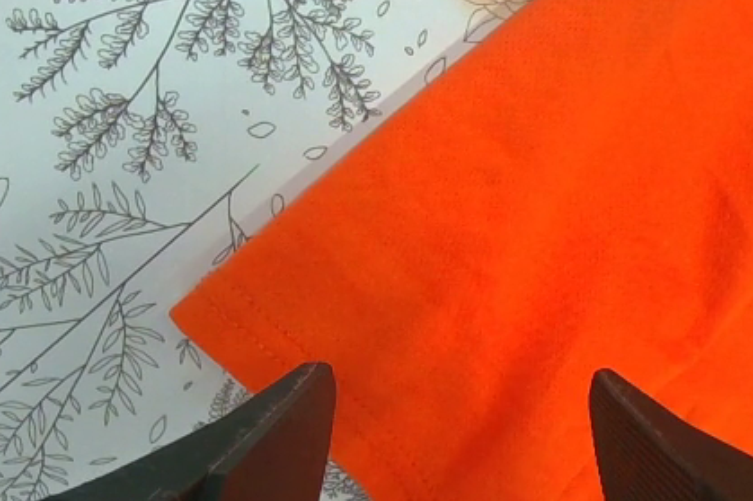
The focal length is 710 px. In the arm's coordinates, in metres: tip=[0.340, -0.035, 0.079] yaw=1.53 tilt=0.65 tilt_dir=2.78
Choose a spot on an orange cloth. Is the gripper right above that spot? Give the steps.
Orange cloth: at (741, 175)
Spot straight below the gripper: (412, 313)
Error right in the picture ≈ 0.101 m
Error up in the picture ≈ 0.037 m
Picture right, in the arm's axes = (cos(yaw), sin(yaw)) = (cos(1.53), sin(1.53)) = (0.041, 0.999)
Picture up, in the arm's axes = (-sin(yaw), cos(yaw)) = (-0.999, 0.041)
Move = error right × picture right + error up × picture up = 0.101 × (0.041, 0.999) + 0.037 × (-0.999, 0.041) = (-0.033, 0.102) m
Target = tip + move = (0.340, -0.035) + (-0.033, 0.102) = (0.307, 0.067) m
Distance to move = √((-0.033)² + 0.102²) = 0.107 m
Lined up (within 0.02 m)? 0.107 ≥ 0.02, so no
